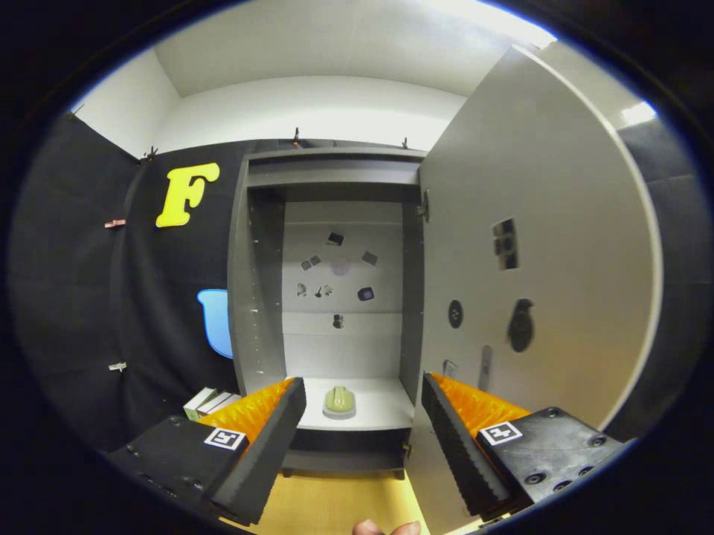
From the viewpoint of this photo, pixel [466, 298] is 26.0 centimetres away.
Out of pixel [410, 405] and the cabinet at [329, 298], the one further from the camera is the cabinet at [329, 298].
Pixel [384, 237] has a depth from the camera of 68.6 centimetres.
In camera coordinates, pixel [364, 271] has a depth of 67.7 centimetres.
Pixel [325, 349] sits 65.7 centimetres from the camera.
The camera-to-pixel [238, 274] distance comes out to 39.4 centimetres.
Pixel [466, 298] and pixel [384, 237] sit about 45.0 centimetres from each other.
